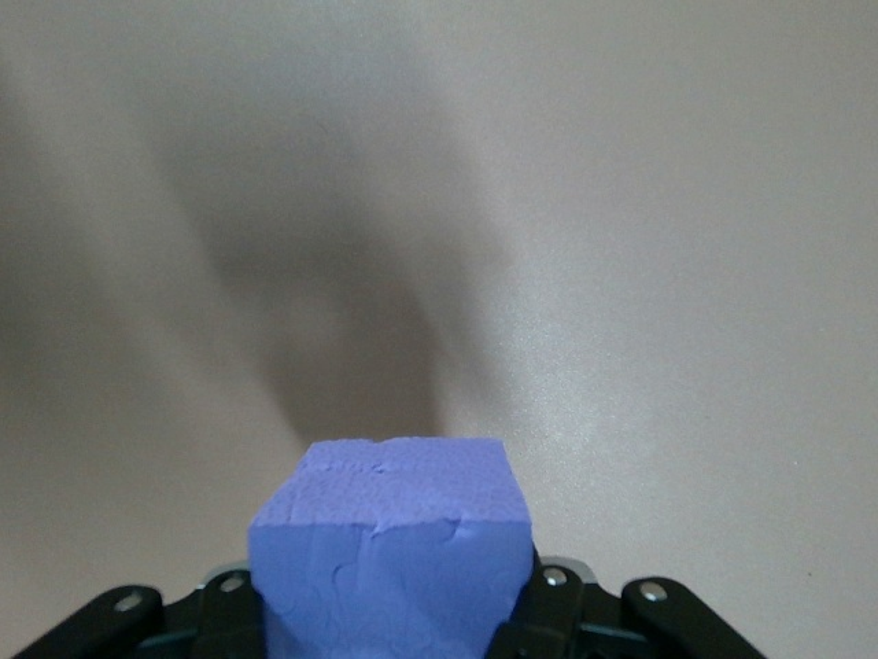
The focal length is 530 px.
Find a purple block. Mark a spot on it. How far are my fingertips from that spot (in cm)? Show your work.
Where the fingertips would meet: at (407, 525), depth ≈ 16.4 cm
Purple block: at (391, 549), depth ≈ 10.7 cm
Ahead = object depth - fingertip depth = 10.7 - 16.4 = -5.7 cm
Right of the fingertips ≈ 0.1 cm
Down from the fingertips ≈ -1.5 cm
Distance = √(ahead² + right² + down²) = √((-5.7)² + 0.1² + (-1.5)²) = 5.9 cm
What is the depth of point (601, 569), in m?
0.246
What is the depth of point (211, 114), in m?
0.229
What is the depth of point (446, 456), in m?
0.145
